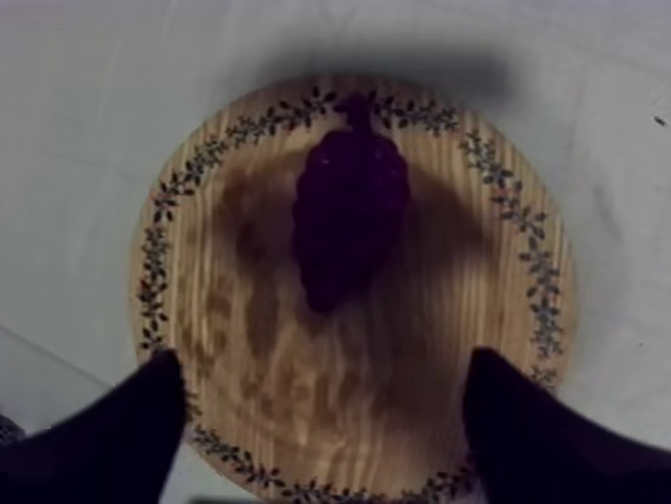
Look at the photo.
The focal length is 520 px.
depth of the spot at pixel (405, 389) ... 0.334 metres
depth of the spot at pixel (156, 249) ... 0.356 metres
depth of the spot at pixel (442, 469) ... 0.328 metres
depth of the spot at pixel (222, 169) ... 0.341 metres
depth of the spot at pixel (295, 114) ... 0.326 metres
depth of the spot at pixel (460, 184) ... 0.309 metres
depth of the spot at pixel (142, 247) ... 0.358 metres
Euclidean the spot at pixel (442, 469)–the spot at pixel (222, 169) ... 0.252 metres
